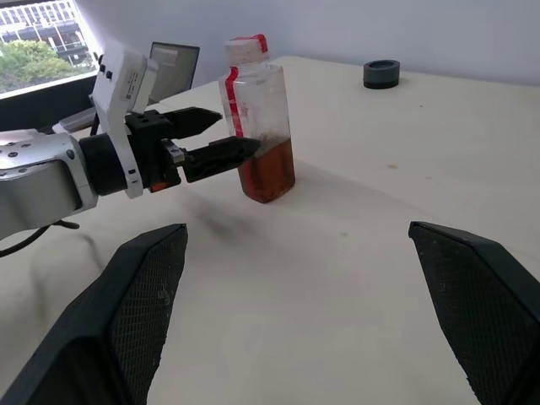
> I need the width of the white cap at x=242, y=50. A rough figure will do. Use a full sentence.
The white cap at x=242, y=50 has a width of 0.02 m.
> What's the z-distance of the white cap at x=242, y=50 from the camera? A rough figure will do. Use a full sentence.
In camera coordinates, the white cap at x=242, y=50 has a depth of 0.29 m.
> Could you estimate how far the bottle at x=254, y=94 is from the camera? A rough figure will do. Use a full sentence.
The camera is separated from the bottle at x=254, y=94 by 0.30 m.
